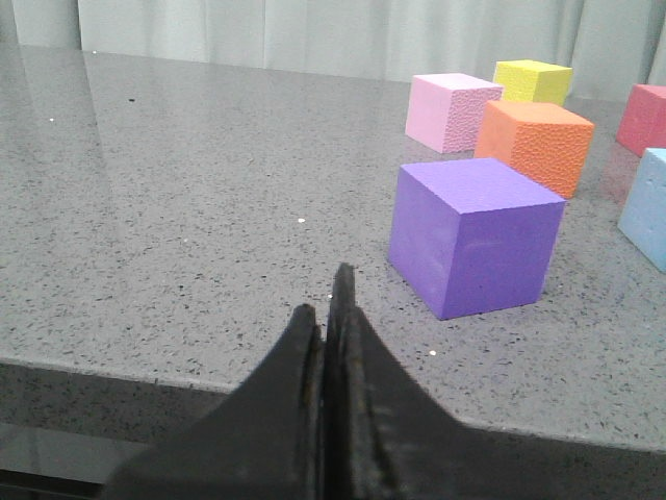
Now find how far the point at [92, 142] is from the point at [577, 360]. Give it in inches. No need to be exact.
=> 16 inches
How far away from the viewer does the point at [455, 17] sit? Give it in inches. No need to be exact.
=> 28 inches
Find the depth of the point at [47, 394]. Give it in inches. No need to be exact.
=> 8 inches
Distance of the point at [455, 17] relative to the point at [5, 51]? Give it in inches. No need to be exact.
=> 26 inches
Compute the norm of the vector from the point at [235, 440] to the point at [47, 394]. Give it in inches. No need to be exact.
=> 7 inches
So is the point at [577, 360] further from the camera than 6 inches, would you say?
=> yes
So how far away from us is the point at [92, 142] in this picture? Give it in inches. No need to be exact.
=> 18 inches
